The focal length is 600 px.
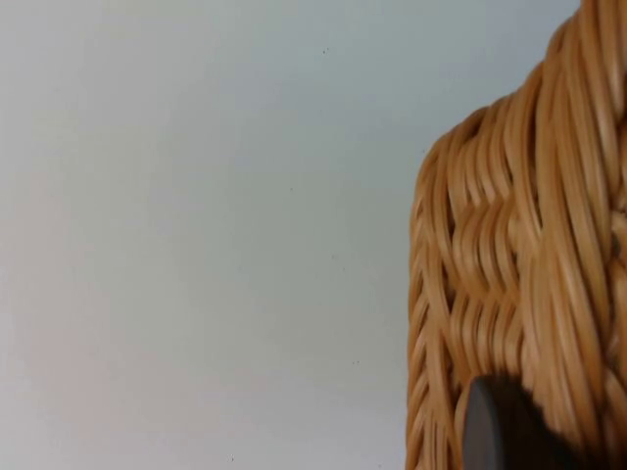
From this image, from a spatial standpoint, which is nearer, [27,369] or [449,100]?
[27,369]

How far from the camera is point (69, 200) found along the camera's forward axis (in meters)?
0.309

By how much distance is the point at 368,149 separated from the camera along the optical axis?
359mm

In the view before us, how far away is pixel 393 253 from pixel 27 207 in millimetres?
200

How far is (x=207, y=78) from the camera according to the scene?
0.333 metres

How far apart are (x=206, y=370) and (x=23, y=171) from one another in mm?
138

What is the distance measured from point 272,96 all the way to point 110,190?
104mm

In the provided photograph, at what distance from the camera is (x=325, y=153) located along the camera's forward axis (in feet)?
1.150

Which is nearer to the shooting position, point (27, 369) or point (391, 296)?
point (27, 369)

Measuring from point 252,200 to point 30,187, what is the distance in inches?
4.41

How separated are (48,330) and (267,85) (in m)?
0.175

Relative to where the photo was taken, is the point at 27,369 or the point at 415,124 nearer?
the point at 27,369

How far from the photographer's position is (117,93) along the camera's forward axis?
0.319m

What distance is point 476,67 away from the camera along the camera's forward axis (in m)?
0.383

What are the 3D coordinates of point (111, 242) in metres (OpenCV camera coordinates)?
(-0.107, -0.002, 0.314)

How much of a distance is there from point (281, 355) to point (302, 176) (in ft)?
0.337

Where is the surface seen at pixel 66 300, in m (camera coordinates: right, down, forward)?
(-0.127, 0.027, 0.306)

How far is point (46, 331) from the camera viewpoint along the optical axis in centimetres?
30.2

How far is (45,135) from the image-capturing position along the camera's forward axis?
30.7cm

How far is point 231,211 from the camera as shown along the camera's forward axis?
0.333 meters

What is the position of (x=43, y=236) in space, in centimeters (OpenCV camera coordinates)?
(-13.7, -0.5, 30.4)
